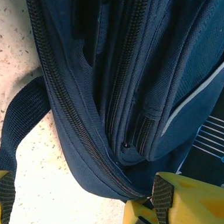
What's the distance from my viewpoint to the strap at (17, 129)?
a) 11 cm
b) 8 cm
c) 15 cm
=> c
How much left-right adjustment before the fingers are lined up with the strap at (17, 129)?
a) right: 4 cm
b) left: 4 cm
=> b
